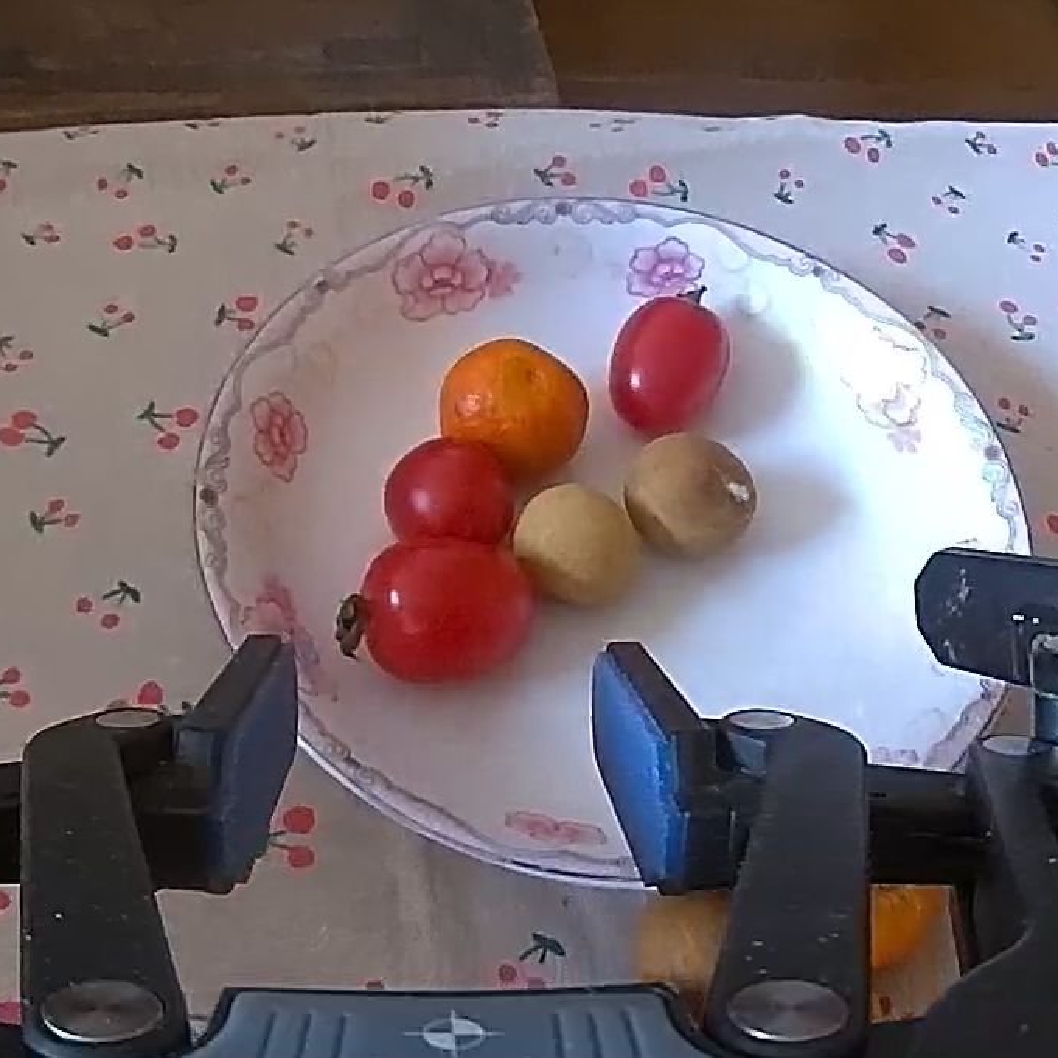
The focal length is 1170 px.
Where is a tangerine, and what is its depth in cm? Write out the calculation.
Location: (511, 396)
Opposite edges: (451, 367), (580, 443)
Apparent size = √((580 - 451)² + (443 - 367)²) = 150 px
Physical size ≈ 3.4 cm
Depth = focal length · physical size / apparent size = 1170 · 3.4 / 150 = 26.5 cm
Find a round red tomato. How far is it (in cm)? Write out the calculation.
Location: (441, 608)
Opposite edges: (341, 611), (533, 611)
Apparent size = 533 - 341 = 192 px
Physical size ≈ 3.9 cm
Depth = focal length · physical size / apparent size = 1170 · 3.9 / 192 = 23.8 cm
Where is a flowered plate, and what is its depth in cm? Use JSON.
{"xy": [864, 438], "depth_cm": 27.9}
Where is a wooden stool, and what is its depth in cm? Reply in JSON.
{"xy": [243, 11], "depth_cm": 41.9}
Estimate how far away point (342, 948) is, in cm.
20.6
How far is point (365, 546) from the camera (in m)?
0.26
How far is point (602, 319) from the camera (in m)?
0.30
